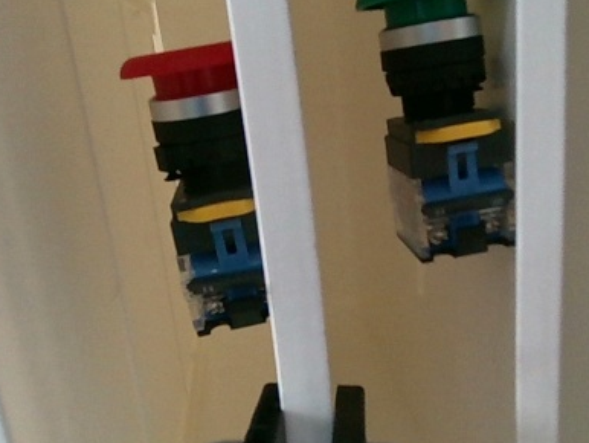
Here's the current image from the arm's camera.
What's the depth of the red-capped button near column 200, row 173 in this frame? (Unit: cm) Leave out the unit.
16.1
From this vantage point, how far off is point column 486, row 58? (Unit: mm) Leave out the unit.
157
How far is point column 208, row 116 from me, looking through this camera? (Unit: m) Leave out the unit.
0.158
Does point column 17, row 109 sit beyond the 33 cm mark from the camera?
no
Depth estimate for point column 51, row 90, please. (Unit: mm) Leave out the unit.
191
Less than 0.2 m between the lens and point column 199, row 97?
yes
